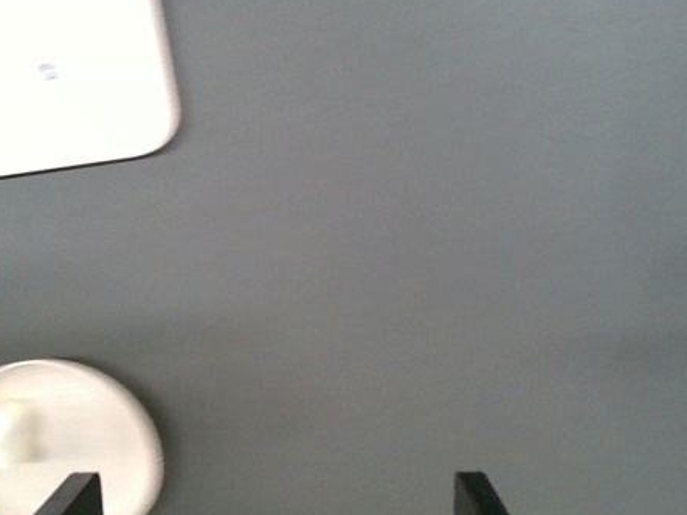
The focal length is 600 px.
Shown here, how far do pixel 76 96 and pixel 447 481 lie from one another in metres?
0.483

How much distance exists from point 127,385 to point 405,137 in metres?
0.341

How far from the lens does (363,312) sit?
1.762 feet

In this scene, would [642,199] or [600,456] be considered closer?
[642,199]

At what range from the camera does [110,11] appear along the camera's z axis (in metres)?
0.481

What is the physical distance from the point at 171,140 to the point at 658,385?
48.2 cm

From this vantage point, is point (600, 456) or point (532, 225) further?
point (600, 456)

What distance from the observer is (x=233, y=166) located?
51.0cm

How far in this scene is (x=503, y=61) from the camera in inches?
19.40

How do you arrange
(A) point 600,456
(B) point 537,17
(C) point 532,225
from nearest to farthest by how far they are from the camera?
(B) point 537,17 < (C) point 532,225 < (A) point 600,456

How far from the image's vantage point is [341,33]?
0.488 meters

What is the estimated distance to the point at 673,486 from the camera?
572 millimetres

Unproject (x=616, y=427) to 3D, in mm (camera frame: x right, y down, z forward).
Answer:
(251, 157, 560)

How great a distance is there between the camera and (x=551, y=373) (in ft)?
1.800

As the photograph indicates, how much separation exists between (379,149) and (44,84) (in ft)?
0.941

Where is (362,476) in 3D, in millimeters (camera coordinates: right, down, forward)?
(18, 212, 571)

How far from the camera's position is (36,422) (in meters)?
0.552

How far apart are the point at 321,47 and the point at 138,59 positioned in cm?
15.0

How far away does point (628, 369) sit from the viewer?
548mm

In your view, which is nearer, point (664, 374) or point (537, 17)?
point (537, 17)

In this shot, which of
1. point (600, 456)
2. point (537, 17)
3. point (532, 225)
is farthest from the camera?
point (600, 456)

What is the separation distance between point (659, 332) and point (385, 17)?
359 mm

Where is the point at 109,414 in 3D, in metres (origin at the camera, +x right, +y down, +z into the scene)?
(-0.221, 0.148, 0.546)
